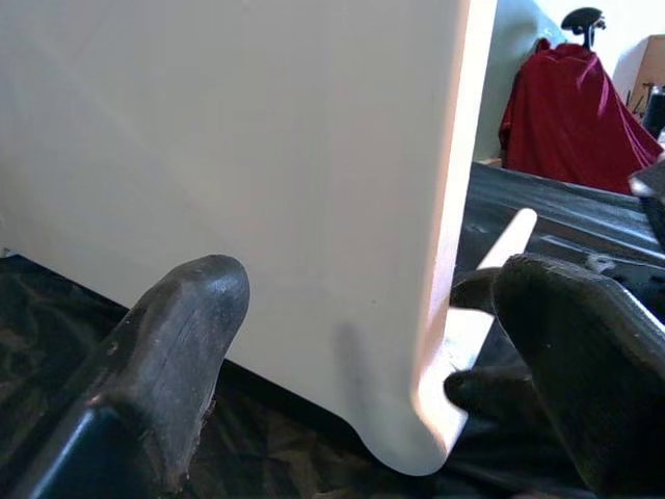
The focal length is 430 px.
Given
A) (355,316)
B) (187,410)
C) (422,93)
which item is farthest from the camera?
(355,316)

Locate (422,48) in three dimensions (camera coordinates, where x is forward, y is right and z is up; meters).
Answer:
(0.126, 0.025, 0.060)

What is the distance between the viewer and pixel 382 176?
14.8 cm

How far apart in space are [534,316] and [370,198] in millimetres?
80

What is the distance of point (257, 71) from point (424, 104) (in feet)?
0.214

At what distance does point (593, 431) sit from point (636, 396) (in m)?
0.013

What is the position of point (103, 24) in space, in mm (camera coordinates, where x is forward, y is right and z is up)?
(187, -105, 100)

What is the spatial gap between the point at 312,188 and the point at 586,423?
119 millimetres

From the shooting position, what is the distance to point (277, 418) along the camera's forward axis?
253 millimetres

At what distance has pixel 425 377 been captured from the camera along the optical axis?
0.622ft

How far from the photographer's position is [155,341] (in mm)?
65

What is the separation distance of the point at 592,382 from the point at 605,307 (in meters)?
0.013

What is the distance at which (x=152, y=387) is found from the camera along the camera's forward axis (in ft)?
0.199

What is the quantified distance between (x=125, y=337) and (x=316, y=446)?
20.3cm

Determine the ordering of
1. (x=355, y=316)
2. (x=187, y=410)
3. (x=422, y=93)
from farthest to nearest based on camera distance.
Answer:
(x=355, y=316)
(x=422, y=93)
(x=187, y=410)

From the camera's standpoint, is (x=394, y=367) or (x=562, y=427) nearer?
(x=562, y=427)

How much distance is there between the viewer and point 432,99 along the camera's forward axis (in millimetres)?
130

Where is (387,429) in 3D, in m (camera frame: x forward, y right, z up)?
(0.200, 0.024, -0.087)

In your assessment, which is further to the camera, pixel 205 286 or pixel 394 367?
pixel 394 367

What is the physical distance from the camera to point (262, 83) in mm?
157

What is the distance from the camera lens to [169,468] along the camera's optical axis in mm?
64

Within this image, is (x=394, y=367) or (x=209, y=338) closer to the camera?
(x=209, y=338)

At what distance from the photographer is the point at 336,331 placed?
0.191 metres
